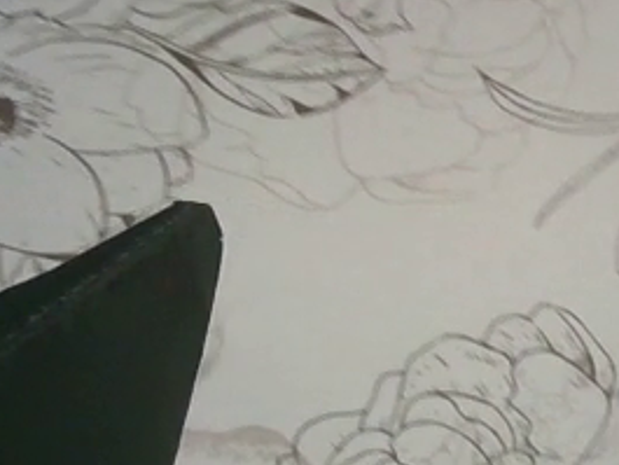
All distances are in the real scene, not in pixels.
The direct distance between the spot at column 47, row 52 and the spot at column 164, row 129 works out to 0.030 meters.
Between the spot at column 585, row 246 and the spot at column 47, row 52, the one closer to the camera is the spot at column 47, row 52.
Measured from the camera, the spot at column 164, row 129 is 0.219 meters away.
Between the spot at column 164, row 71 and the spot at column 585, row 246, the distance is 0.124 meters.
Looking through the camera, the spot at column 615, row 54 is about 0.228 meters away.
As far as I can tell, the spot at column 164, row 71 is 0.212 meters from the camera.
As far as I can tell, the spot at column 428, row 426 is 0.269 meters from the camera.
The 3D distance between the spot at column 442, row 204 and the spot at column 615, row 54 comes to 0.060 meters.
